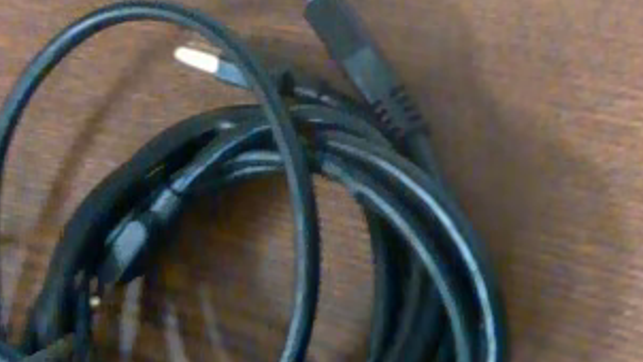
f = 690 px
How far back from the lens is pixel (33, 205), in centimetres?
Maybe 21.9 cm.
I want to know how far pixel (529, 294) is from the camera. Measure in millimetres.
About 158 mm from the camera.
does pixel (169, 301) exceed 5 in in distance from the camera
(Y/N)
Y.
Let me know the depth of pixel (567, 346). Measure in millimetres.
Maybe 152 mm.
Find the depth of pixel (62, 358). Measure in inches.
That's 3.5 in.
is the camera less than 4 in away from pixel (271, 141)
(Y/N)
N.
